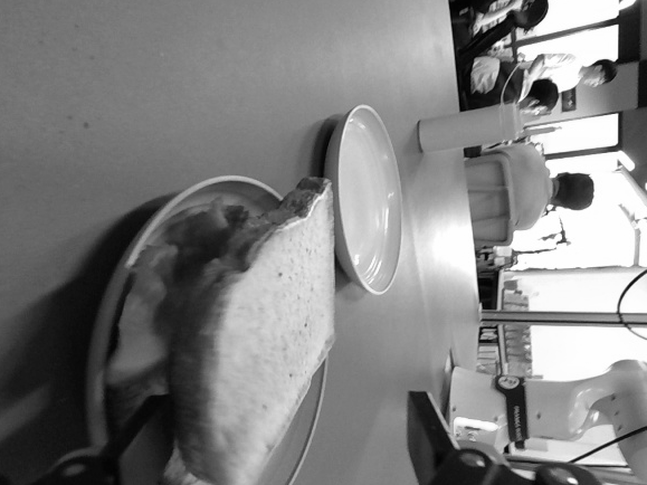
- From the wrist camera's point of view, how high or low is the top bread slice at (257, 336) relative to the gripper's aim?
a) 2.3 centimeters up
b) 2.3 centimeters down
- a
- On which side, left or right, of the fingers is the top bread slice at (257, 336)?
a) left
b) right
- a
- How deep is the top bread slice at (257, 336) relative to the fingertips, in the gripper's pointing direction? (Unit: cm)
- 1.3 centimeters.
